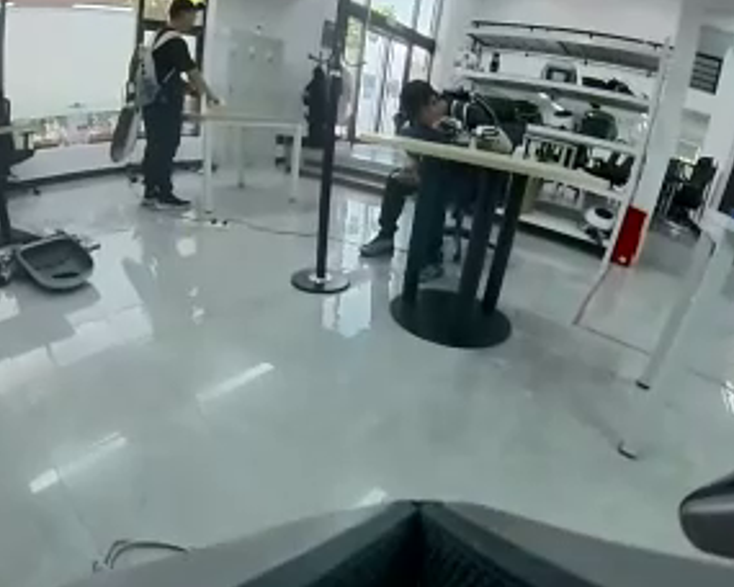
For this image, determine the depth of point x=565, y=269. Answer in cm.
252.8 cm.
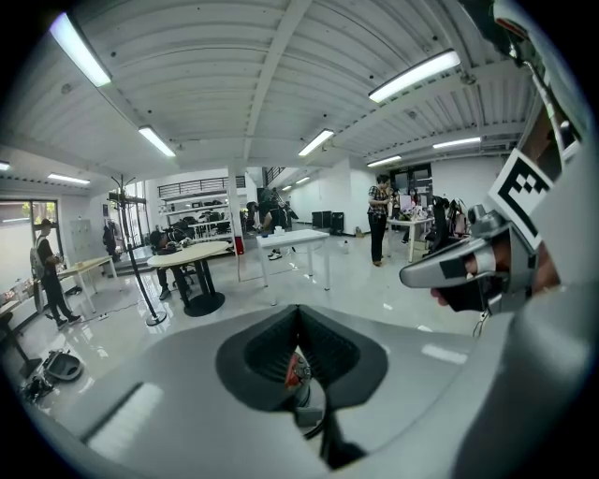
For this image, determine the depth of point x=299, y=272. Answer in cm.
230.9 cm.
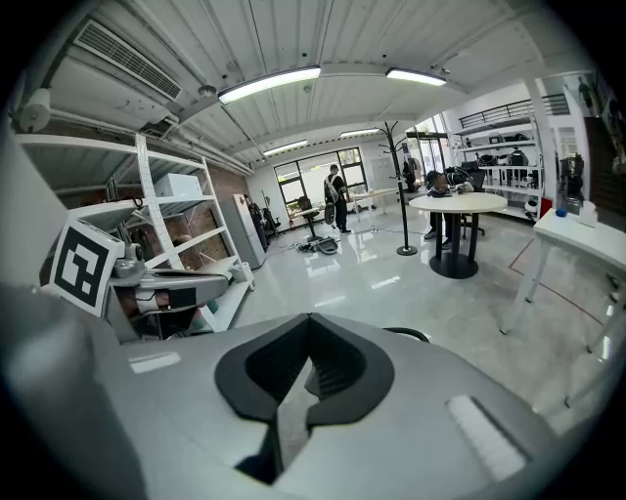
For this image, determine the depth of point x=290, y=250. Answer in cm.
329.1 cm.
